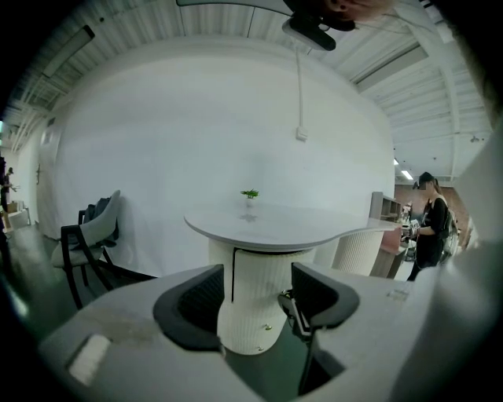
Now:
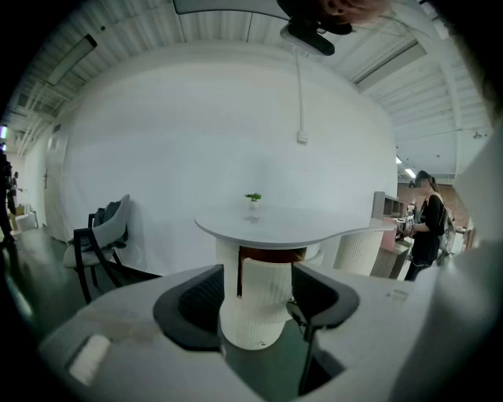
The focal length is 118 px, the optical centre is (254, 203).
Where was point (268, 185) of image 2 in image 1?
[265, 183]
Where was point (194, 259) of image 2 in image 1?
[187, 259]
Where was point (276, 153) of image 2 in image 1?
[274, 150]
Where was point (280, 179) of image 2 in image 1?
[278, 177]
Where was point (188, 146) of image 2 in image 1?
[182, 140]
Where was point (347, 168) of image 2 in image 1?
[346, 167]
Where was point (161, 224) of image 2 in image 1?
[152, 222]
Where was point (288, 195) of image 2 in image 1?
[285, 194]
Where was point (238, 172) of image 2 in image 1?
[234, 168]
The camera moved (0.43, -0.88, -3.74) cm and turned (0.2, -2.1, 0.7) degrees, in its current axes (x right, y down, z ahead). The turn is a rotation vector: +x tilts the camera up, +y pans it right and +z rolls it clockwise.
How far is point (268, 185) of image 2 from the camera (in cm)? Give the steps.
In image 1: (265, 183)
Lens distortion: small
Corrected for the turn = (265, 183) rotated by (-0.2, 2.1, -0.7) degrees = (269, 183)
Parallax in y = 183 - 185 = -2 px, too small to triangulate
Estimated depth ≈ 83.3 cm
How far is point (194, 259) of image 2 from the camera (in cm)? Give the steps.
In image 1: (187, 259)
Lens distortion: too large to triangulate
Estimated depth ≈ 79.5 cm
